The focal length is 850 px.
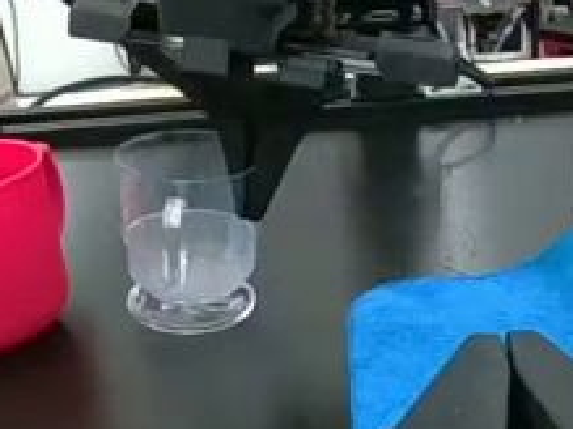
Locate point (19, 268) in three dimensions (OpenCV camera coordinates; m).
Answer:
(-0.128, 0.026, 0.440)

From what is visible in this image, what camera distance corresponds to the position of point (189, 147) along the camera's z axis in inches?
17.73

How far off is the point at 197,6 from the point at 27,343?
20.7cm

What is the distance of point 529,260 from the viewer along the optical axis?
47.2 cm

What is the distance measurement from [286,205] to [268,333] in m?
0.166

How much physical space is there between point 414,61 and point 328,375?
0.151 m

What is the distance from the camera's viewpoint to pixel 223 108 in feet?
1.379

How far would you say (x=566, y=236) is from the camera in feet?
1.476

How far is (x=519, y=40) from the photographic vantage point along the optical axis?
2.342 meters

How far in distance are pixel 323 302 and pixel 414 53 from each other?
0.492ft

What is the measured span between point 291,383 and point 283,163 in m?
0.108

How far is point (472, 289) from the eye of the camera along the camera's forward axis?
0.444 metres

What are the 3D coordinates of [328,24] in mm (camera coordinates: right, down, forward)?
(21, -90, 405)

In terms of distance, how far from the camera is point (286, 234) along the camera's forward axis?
545mm

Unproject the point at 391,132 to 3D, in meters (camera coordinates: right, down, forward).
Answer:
(0.089, -0.069, 0.702)

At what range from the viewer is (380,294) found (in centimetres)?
45.1

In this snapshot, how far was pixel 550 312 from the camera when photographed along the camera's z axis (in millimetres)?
407
